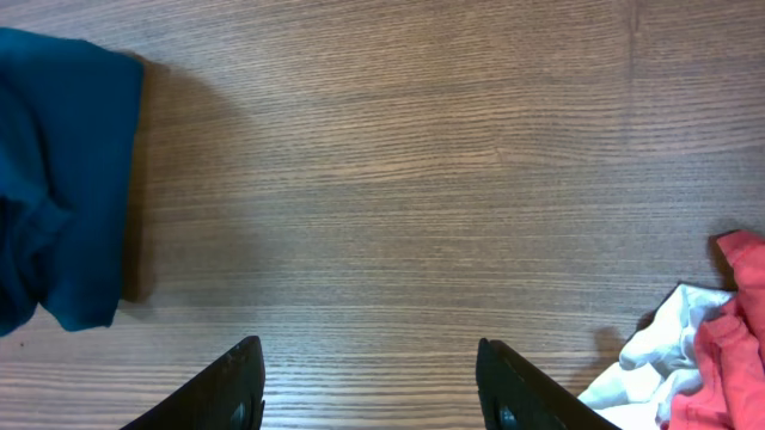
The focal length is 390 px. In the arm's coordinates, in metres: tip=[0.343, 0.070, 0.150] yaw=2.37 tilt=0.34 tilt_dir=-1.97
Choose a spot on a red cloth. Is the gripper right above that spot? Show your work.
Red cloth: pixel (726, 406)
Spot straight below the gripper: (411, 241)
Gap right in the picture: about 0.184 m
Gap up in the picture: about -0.089 m
Picture right, in the arm's axes = (cos(yaw), sin(yaw)) = (cos(2.37), sin(2.37)) = (-0.717, 0.697)
Picture up, in the arm's axes = (-sin(yaw), cos(yaw)) = (-0.697, -0.717)
Move = gap right * picture right + gap up * picture up = 0.184 * (-0.717, 0.697) + (-0.089) * (-0.697, -0.717) = (-0.070, 0.192) m
Goal = tip + move = (0.343, 0.070) + (-0.070, 0.192) = (0.273, 0.262) m
Length of the move = sqrt((-0.070)^2 + 0.192^2) = 0.204 m
Lined up (within 0.02 m)? 0.204 >= 0.02, so no
